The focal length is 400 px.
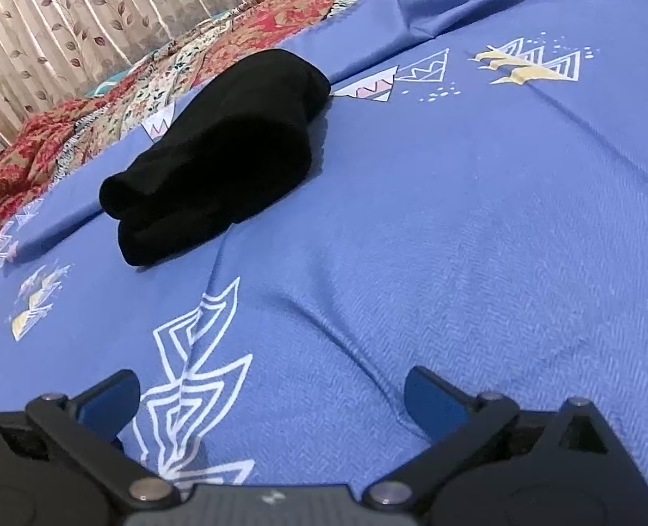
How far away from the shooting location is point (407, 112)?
308 mm

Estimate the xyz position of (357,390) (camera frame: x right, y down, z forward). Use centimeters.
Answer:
(1.3, 4.7, 14.5)

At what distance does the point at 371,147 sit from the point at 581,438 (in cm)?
24.9

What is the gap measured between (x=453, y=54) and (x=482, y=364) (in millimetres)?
353

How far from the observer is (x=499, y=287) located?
149mm

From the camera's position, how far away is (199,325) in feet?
0.74

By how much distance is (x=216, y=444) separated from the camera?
0.507 ft

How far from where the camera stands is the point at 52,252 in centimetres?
59.8

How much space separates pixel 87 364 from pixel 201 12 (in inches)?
50.36

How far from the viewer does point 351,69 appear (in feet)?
1.49

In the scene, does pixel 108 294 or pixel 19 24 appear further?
pixel 19 24

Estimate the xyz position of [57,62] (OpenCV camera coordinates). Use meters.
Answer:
(-0.963, -0.774, 1.144)

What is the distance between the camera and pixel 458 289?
158 millimetres

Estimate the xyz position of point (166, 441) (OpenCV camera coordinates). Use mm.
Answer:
(-73, 85, 169)

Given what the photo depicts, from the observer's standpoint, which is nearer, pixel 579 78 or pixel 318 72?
pixel 579 78

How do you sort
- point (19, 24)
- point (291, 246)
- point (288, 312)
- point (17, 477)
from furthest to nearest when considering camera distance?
point (19, 24) > point (291, 246) > point (288, 312) > point (17, 477)

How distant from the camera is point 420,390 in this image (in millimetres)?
116

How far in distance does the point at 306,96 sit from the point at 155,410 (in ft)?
0.91

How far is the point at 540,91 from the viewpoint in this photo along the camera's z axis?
0.23m

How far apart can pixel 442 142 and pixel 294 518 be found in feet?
0.79

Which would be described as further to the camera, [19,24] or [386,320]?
[19,24]

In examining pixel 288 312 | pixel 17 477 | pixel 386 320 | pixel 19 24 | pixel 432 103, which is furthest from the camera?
pixel 19 24

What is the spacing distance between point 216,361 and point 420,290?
0.11 meters
